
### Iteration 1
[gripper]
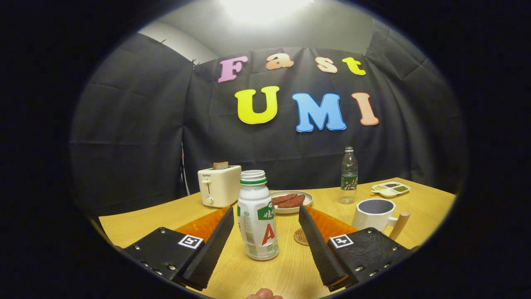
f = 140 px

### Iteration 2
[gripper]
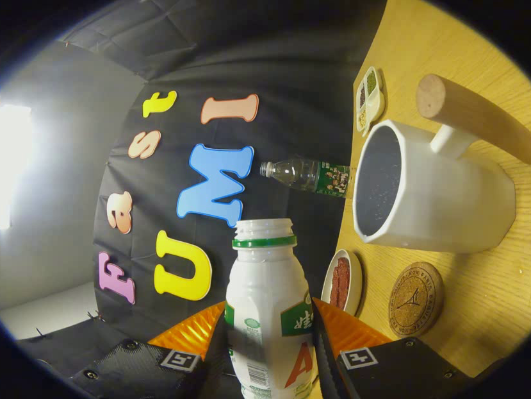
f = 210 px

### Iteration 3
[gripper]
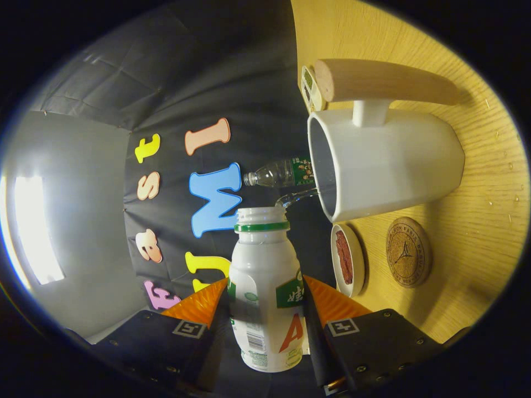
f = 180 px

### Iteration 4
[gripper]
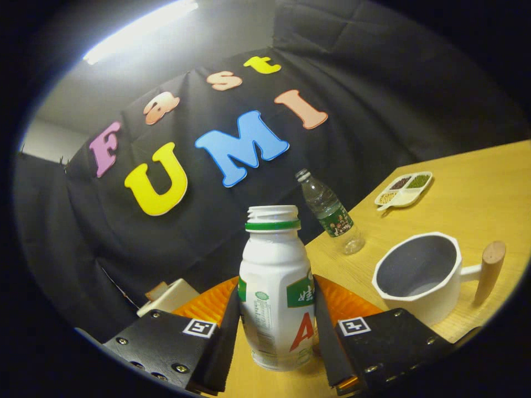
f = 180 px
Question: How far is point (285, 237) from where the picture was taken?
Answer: roughly 10.6 cm

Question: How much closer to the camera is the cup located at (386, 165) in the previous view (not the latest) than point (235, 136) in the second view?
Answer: 74.1 cm

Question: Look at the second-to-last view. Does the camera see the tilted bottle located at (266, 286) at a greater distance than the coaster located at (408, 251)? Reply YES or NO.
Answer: NO

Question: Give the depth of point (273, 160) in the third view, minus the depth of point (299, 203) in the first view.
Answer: 41.1 cm

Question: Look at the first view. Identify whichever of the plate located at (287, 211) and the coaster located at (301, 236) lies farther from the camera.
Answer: the plate

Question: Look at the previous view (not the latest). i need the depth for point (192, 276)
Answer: roughly 78.2 cm

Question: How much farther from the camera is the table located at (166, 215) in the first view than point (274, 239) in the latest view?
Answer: 18.2 cm

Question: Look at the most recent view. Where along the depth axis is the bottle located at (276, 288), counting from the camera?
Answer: roughly 9.3 cm

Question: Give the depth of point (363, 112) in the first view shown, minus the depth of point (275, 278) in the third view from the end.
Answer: 60.5 cm

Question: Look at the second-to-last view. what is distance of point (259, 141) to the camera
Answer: roughly 77.9 cm

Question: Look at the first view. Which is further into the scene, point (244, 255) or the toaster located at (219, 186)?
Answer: the toaster located at (219, 186)

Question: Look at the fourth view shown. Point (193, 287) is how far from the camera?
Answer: roughly 60.5 cm

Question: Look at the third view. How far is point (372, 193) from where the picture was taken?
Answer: roughly 7.6 cm

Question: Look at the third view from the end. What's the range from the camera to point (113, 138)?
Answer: roughly 95.2 cm

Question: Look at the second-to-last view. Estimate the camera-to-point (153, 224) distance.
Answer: roughly 86.6 cm

